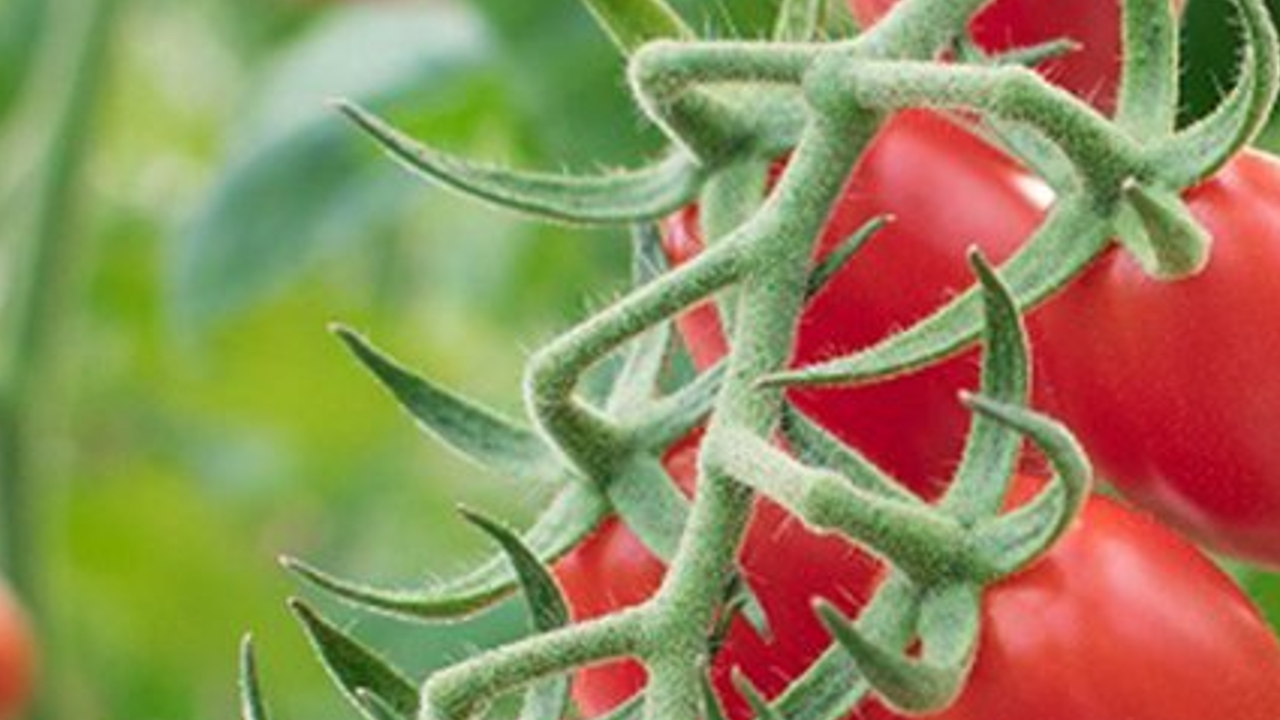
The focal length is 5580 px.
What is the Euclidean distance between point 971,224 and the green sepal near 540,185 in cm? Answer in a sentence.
The distance of point 971,224 from the green sepal near 540,185 is about 3.8 centimeters.
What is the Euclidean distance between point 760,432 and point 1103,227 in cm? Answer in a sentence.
The distance of point 760,432 from point 1103,227 is about 4.1 centimeters.
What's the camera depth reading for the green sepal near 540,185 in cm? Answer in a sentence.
The green sepal near 540,185 is at a depth of 44.5 centimeters.
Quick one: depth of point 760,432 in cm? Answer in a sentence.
In this image, the depth of point 760,432 is roughly 42.0 centimeters.
